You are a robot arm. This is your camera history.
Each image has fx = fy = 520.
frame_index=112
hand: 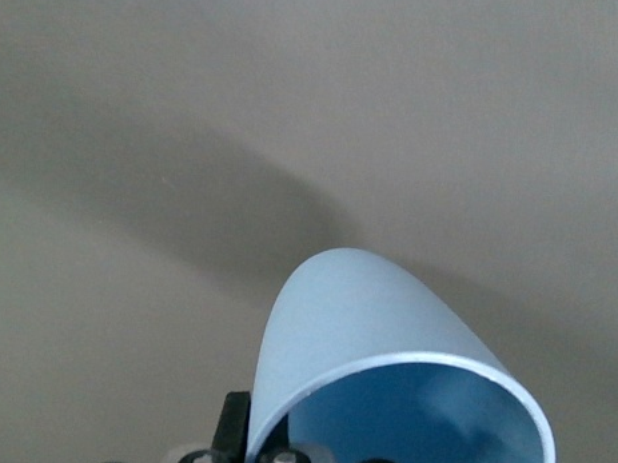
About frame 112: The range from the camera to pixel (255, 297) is thirty centimetres.
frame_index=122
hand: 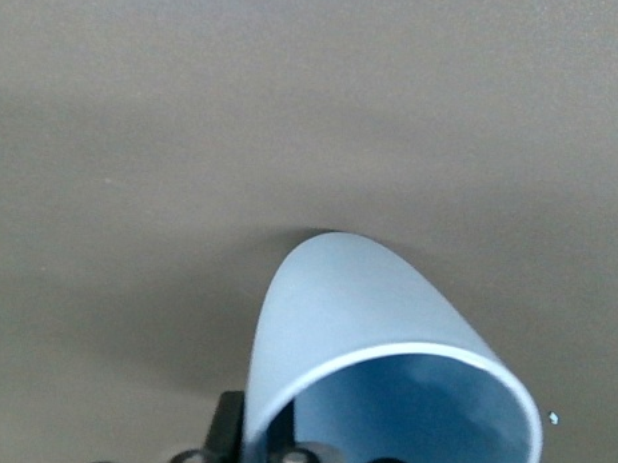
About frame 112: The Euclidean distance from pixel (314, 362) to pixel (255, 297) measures eighteen centimetres.
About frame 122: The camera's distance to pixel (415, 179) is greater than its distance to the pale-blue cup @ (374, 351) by ten centimetres.
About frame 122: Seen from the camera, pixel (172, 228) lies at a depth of twenty-three centimetres.
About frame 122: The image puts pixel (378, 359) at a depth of twenty-two centimetres.
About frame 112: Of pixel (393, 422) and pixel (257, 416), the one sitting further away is pixel (393, 422).
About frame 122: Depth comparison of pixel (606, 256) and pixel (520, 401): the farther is pixel (606, 256).
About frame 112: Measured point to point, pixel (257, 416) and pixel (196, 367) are twenty-two centimetres apart.
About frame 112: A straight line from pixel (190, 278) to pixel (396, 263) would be twelve centimetres long.
